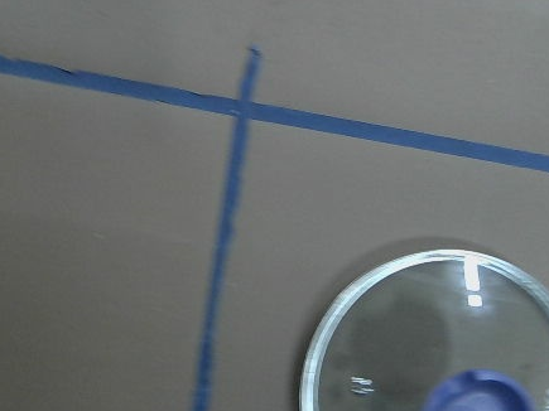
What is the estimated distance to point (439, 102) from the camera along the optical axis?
0.349 metres

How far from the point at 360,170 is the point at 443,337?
0.112 meters

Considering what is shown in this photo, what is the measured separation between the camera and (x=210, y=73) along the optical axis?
34.3 cm

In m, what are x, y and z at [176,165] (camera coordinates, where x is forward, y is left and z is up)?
(0.344, 0.057, 0.023)

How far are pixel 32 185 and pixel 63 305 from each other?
0.071m

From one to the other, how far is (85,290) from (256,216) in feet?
0.353

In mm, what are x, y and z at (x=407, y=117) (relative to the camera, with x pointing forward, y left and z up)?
(349, -80, 53)

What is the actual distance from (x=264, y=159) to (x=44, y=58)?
0.455ft

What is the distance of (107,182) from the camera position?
13.51 inches

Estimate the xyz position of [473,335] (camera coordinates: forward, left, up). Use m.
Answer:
(0.355, -0.121, -0.079)

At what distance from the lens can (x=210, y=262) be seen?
0.347m

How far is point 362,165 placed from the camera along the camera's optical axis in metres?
0.349

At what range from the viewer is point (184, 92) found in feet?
1.121

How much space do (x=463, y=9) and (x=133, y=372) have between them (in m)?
0.292

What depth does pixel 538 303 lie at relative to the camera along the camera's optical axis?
0.356m

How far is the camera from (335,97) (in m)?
0.347

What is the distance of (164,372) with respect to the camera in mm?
349

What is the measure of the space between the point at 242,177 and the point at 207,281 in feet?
0.213
